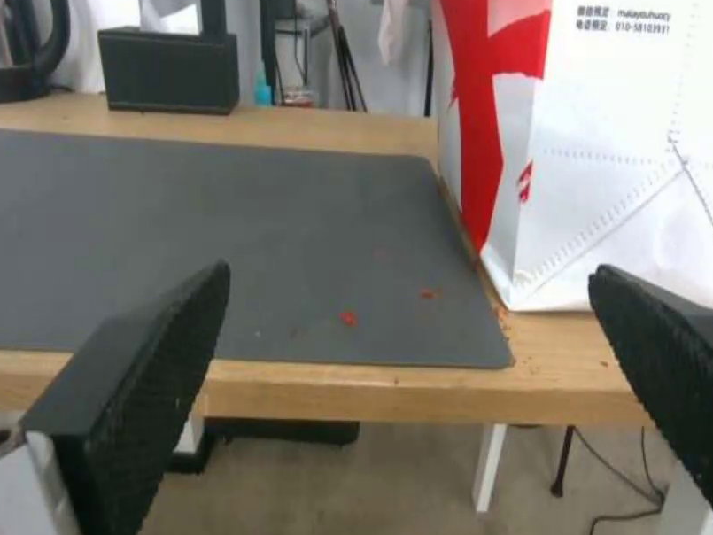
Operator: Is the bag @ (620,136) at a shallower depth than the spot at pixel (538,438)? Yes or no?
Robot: yes
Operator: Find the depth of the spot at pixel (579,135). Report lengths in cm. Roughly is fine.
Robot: roughly 28 cm
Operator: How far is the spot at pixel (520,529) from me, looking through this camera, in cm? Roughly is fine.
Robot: roughly 118 cm
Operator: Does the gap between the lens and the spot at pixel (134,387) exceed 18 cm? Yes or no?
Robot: no
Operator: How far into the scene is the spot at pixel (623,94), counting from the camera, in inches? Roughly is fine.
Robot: roughly 11 in
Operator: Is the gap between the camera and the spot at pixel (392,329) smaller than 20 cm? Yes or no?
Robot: no
